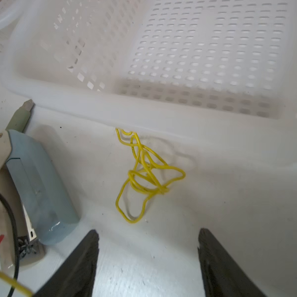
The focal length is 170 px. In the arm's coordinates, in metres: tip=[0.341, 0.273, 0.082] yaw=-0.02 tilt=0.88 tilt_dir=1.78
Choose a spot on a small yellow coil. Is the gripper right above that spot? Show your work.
Small yellow coil: at (144, 177)
Spot straight below the gripper: (166, 229)
Error right in the image ≈ -0.022 m
Error up in the image ≈ 0.049 m
Image right, in the arm's axes = (cos(yaw), sin(yaw)) = (cos(-0.02), sin(-0.02)) = (1.000, -0.020)
Image up, in the arm's axes = (-sin(yaw), cos(yaw)) = (0.020, 1.000)
Move = error right * image right + error up * image up = -0.022 * (1.000, -0.020) + 0.049 * (0.020, 1.000) = (-0.021, 0.049) m
Goal = tip + move = (0.341, 0.273) + (-0.021, 0.049) = (0.320, 0.322) m
Distance to move = sqrt((-0.021)^2 + 0.049^2) = 0.053 m
Lined up (within 0.02 m)? 0.053 >= 0.02, so no
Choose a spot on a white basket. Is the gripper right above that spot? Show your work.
White basket: at (85, 107)
Spot straight below the gripper: (166, 229)
Error right in the image ≈ -0.026 m
Error up in the image ≈ 0.065 m
Image right, in the arm's axes = (cos(yaw), sin(yaw)) = (cos(-0.02), sin(-0.02)) = (1.000, -0.020)
Image up, in the arm's axes = (-sin(yaw), cos(yaw)) = (0.020, 1.000)
Move = error right * image right + error up * image up = -0.026 * (1.000, -0.020) + 0.065 * (0.020, 1.000) = (-0.025, 0.066) m
Goal = tip + move = (0.341, 0.273) + (-0.025, 0.066) = (0.316, 0.339) m
Distance to move = sqrt((-0.025)^2 + 0.066^2) = 0.071 m
Lined up (within 0.02 m)? 0.071 >= 0.02, so no
